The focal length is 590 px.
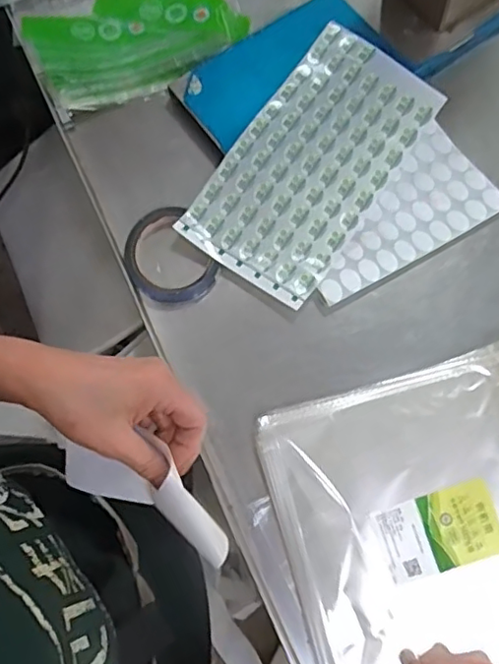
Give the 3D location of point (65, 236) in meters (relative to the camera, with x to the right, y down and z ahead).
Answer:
(-0.393, -0.204, 1.245)

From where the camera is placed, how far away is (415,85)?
1.890 ft

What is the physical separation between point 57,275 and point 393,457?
97.5 centimetres

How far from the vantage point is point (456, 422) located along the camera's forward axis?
1.627 ft

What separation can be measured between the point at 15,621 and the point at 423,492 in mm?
328

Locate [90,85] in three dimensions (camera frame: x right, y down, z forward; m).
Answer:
(-0.158, -0.244, 0.575)

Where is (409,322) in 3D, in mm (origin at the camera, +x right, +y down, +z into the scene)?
(148, -9, 546)

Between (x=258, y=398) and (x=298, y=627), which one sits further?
(x=258, y=398)

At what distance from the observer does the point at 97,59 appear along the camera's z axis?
0.581 metres

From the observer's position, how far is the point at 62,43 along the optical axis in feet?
1.875

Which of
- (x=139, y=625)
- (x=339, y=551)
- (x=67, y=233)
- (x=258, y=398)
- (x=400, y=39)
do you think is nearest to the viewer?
(x=139, y=625)

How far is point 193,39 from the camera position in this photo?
1.938 ft

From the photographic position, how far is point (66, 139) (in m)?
0.577

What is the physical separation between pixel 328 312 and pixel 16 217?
0.912 m

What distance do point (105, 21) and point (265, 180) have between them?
239 mm

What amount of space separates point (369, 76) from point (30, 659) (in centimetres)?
55.6

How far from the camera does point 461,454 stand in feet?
1.601

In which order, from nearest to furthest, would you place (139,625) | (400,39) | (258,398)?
(139,625), (258,398), (400,39)

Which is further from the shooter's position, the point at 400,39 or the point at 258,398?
the point at 400,39

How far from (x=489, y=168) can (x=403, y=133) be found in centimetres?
9.5

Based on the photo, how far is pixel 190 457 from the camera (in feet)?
1.344

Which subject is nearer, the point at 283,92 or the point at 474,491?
the point at 474,491

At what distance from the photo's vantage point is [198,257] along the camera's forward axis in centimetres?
55.1
